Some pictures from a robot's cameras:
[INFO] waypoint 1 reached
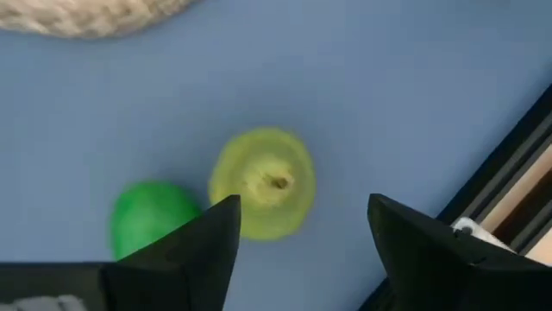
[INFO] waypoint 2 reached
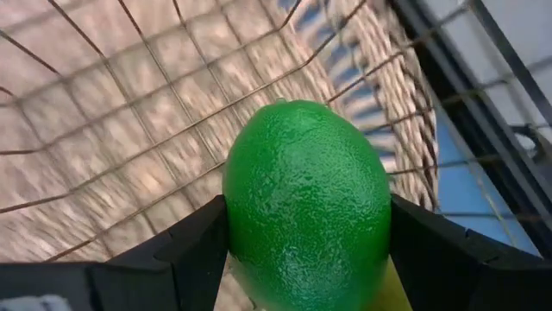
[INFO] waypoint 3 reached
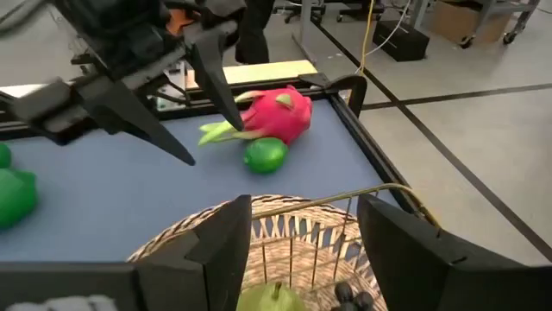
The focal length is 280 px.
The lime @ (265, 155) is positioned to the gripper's left.
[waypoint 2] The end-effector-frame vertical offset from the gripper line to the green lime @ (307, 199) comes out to 1.6 cm up.
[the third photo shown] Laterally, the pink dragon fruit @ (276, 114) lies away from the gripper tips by 1.3 cm to the left.
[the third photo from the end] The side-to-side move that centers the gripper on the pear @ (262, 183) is 2.2 cm to the left.
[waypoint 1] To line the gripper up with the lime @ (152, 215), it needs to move 9.2 cm to the left.
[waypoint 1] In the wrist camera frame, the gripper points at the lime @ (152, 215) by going down.
